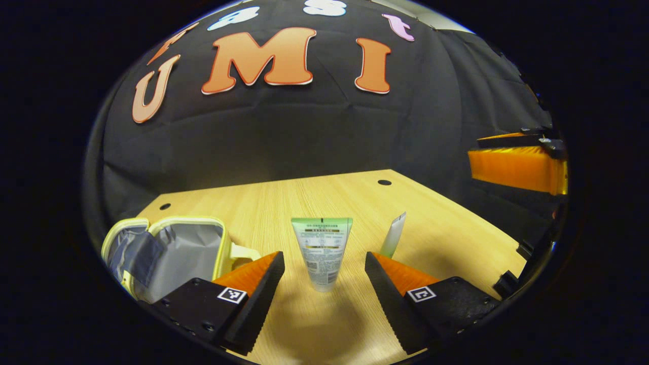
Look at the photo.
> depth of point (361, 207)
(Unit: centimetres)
It's about 42.2 cm away.
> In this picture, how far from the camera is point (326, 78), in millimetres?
The camera is 434 mm from point (326, 78).
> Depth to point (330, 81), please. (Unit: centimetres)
Its depth is about 44.5 cm.
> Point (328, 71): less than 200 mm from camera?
No.
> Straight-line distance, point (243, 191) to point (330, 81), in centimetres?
I get 53.1 cm.
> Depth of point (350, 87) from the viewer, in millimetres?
Roughly 462 mm from the viewpoint.
